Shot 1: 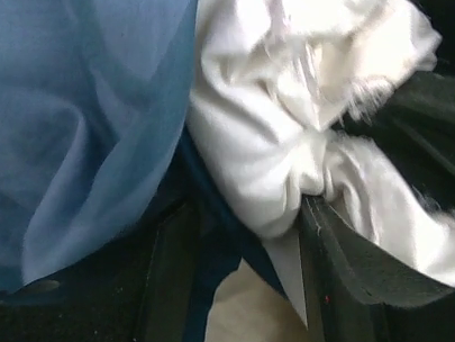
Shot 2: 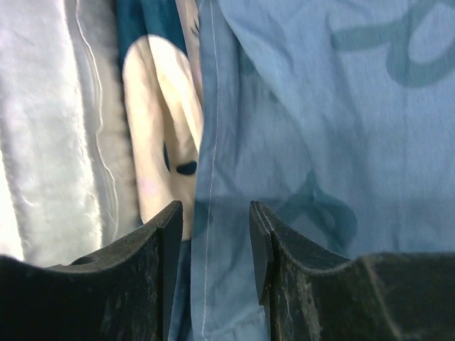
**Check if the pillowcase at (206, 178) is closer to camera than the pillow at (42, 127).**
no

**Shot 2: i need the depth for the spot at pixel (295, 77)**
approximately 137 millimetres

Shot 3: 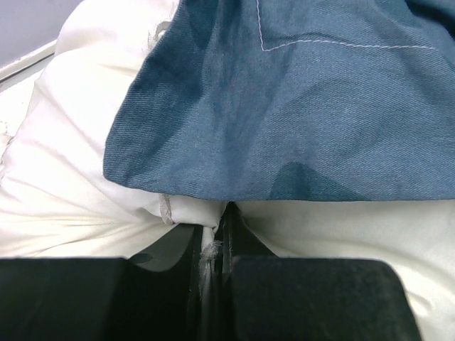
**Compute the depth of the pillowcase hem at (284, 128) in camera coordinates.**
approximately 121 millimetres

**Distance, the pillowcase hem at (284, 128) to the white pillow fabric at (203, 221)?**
approximately 53 millimetres

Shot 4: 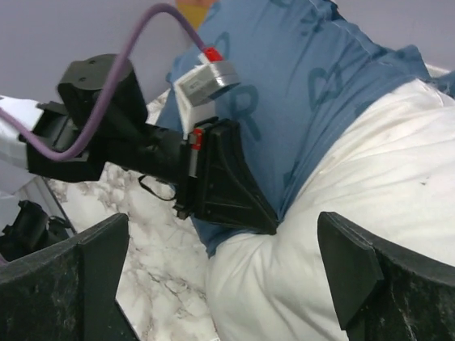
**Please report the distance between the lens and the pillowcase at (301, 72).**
approximately 321 millimetres

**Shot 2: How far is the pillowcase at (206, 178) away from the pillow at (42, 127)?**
approximately 78 millimetres

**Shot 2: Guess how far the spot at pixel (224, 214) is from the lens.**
approximately 153 millimetres

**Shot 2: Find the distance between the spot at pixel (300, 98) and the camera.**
approximately 138 millimetres

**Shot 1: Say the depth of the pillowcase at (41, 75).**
approximately 114 millimetres

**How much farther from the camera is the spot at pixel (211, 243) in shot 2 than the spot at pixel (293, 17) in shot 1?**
77 millimetres

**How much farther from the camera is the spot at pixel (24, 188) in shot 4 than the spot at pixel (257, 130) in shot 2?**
652 millimetres

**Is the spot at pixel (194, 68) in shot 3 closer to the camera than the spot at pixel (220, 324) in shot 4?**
yes

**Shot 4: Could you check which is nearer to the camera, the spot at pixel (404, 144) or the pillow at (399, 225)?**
the pillow at (399, 225)

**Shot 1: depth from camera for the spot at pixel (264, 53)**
approximately 85 millimetres

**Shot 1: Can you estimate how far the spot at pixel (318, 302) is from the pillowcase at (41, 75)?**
approximately 86 millimetres

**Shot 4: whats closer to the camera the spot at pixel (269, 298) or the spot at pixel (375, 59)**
the spot at pixel (269, 298)

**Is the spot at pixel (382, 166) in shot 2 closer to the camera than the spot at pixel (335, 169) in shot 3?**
no

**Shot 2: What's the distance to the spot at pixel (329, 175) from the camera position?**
approximately 142 millimetres

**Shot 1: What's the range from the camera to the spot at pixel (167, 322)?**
approximately 99 millimetres

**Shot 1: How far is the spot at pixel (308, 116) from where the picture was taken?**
approximately 100 millimetres

